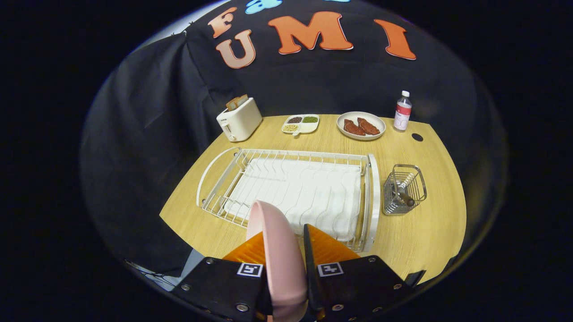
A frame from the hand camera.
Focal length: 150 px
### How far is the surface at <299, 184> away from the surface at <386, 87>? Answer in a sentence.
Taking depth into account, the surface at <299, 184> and the surface at <386, 87> are 58.4cm apart.

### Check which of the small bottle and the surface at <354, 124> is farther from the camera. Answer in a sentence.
Depth comparison of the small bottle and the surface at <354, 124>: the farther is the surface at <354, 124>.

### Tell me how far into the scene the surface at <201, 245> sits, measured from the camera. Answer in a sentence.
In camera coordinates, the surface at <201, 245> has a depth of 31.0cm.

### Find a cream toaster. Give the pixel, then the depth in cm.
<239, 120>, 54.0cm

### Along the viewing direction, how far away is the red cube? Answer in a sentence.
I'd need a view that shows the red cube, and this one doesn't.

